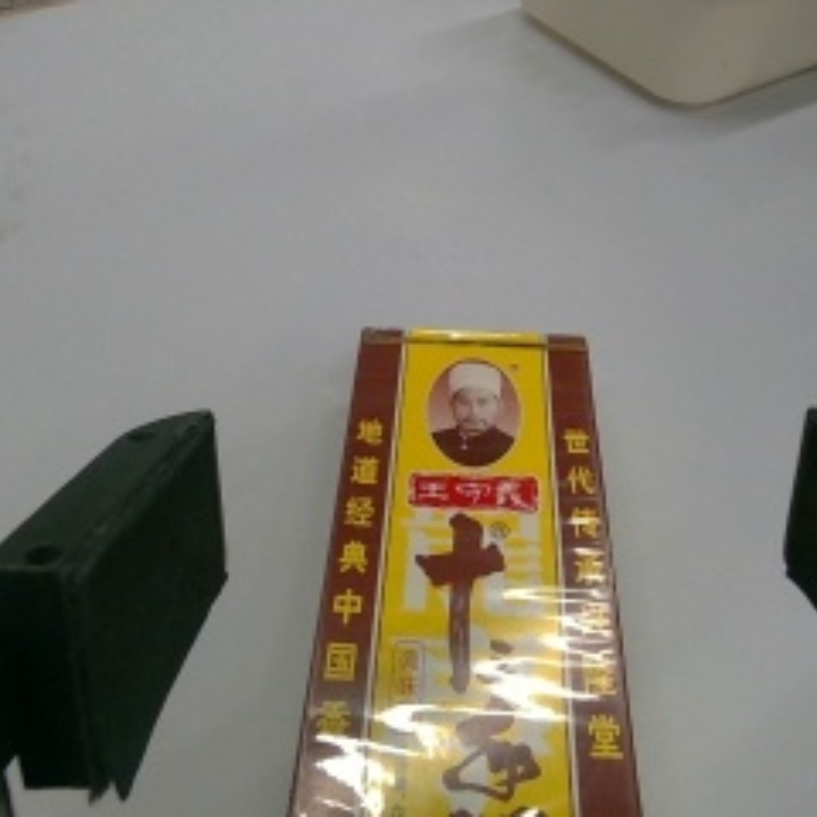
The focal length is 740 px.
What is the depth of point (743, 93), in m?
0.320
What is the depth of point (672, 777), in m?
0.145
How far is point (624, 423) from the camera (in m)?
0.202
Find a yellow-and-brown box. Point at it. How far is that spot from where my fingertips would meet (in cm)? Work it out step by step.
Where the fingertips would meet: pixel (489, 457), depth ≈ 11.4 cm
Yellow-and-brown box: pixel (468, 719), depth ≈ 13.0 cm
Forward = object depth − fingertip depth = 13.0 − 11.4 = 1.6 cm
Right of the fingertips ≈ -0.2 cm
Down from the fingertips ≈ 4.7 cm
Straight-line distance = √(forward² + right² + down²) = √(1.6² + (-0.2)² + 4.7²) = 5.0 cm
